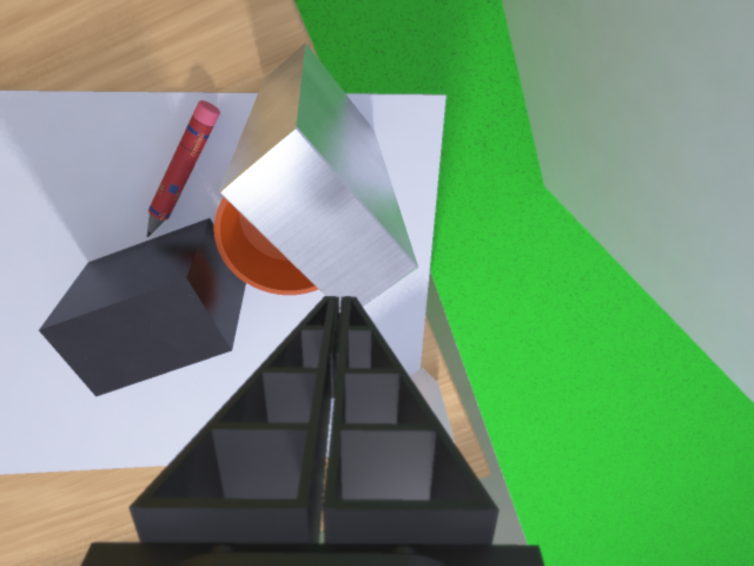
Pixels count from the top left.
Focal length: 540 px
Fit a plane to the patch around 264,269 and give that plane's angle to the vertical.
19°.
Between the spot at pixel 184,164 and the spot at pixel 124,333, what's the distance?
13.4 centimeters.
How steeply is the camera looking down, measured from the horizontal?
58°.
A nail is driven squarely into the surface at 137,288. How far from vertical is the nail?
90°.
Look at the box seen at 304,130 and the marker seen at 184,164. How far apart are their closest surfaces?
4.0 centimeters.
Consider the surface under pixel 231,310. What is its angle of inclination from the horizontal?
90°.
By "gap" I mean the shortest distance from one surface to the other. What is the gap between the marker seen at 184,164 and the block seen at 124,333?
0.5 centimeters.
